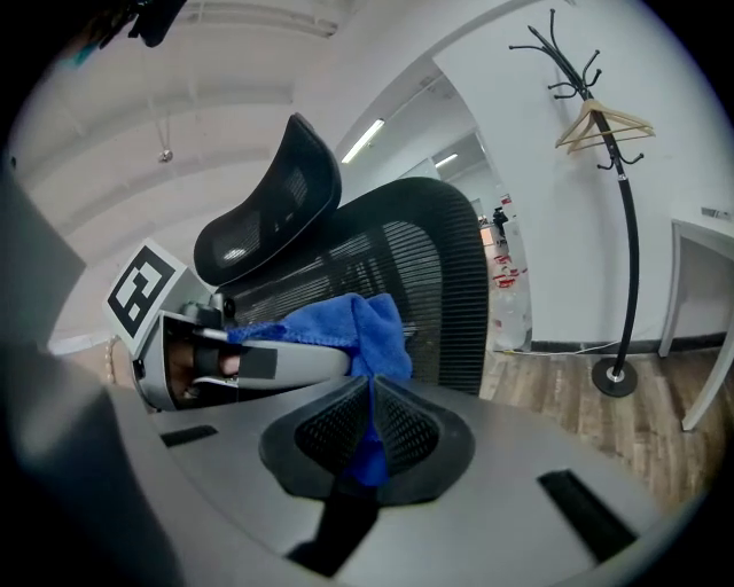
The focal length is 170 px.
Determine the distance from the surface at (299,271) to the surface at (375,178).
4134 mm.

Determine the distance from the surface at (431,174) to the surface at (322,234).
3426 mm.

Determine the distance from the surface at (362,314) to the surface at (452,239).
94 mm.

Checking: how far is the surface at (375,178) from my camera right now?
3484 mm.

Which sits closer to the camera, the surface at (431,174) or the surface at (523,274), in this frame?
The surface at (523,274).

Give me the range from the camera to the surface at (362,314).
124 mm.

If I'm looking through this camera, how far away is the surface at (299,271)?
217 mm.

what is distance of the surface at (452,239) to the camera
132 mm.

